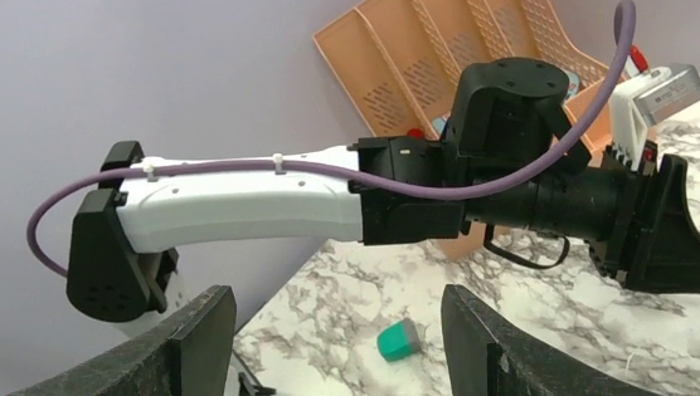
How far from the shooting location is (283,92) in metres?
0.892

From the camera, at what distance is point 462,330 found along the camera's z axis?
0.114 m

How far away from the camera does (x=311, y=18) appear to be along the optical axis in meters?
0.885

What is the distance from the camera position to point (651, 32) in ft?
2.604

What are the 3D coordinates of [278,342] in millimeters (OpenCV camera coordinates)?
(-111, 225, 841)

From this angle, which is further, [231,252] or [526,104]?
[231,252]

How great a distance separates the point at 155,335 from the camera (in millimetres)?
104

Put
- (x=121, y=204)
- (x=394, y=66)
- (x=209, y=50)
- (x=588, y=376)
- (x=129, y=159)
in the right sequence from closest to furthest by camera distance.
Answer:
(x=588, y=376) < (x=121, y=204) < (x=129, y=159) < (x=209, y=50) < (x=394, y=66)

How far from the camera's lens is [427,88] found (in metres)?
0.961

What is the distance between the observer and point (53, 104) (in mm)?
722

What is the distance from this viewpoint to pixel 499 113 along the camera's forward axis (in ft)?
1.213

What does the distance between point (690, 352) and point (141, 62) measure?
750 millimetres

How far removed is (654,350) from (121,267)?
50.9cm

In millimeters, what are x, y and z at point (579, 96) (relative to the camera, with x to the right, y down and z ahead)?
(313, -138, 745)

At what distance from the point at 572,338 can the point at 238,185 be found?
16.46 inches

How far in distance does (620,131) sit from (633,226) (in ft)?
0.234

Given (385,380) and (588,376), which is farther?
(385,380)

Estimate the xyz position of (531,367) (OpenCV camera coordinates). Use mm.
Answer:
(29, 27, 85)

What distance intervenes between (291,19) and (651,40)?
0.541 m

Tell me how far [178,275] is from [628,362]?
458 millimetres

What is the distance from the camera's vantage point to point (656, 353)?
537 mm

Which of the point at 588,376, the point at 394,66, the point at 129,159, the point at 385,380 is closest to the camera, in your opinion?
the point at 588,376

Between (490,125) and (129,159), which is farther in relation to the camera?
(129,159)
